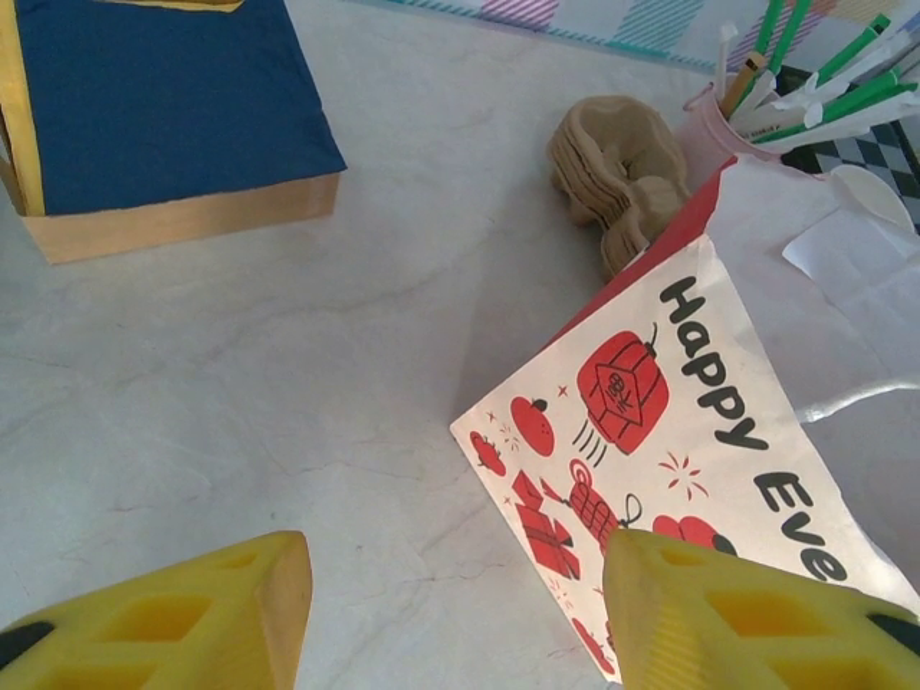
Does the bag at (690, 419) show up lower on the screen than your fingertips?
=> No.
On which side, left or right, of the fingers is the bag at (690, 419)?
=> Right for the bag at (690, 419).
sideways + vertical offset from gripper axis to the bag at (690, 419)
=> It's 9.1 centimetres to the right and 4.8 centimetres down in the gripper's frame.
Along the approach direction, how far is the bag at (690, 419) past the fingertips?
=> Roughly 11.4 centimetres ahead of the tips.
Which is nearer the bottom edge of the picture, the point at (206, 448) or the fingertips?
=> The fingertips are closer to the bottom edge than the point at (206, 448).
